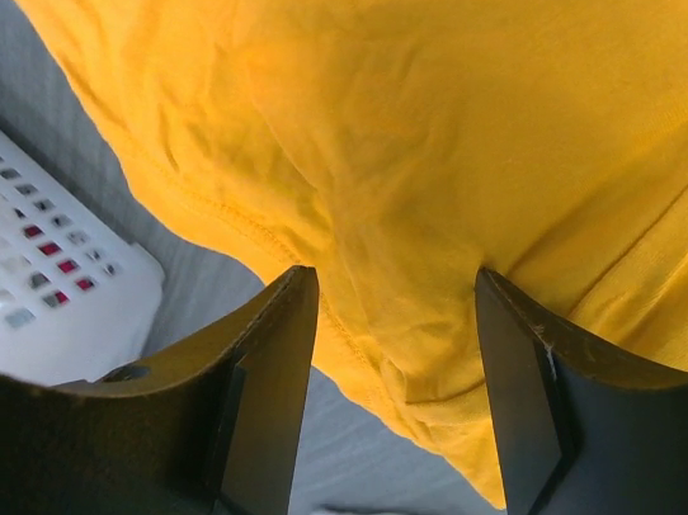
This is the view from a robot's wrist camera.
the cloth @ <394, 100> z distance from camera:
5.0 inches
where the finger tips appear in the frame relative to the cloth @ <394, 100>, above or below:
below
